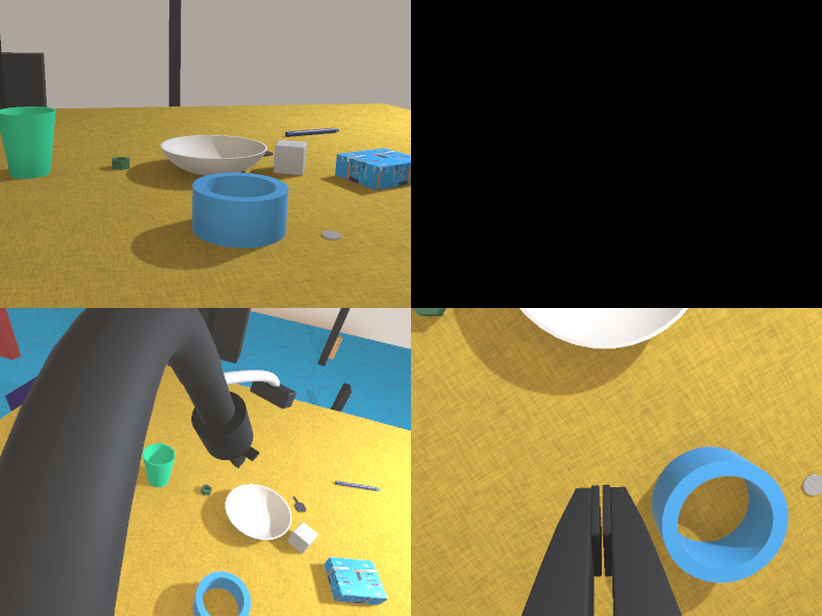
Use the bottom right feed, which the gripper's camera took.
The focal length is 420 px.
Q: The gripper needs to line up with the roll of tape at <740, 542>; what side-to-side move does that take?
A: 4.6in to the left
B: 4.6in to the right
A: B
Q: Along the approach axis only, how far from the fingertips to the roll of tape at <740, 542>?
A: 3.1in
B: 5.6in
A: B
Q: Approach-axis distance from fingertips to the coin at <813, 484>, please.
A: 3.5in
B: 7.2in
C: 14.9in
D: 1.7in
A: B
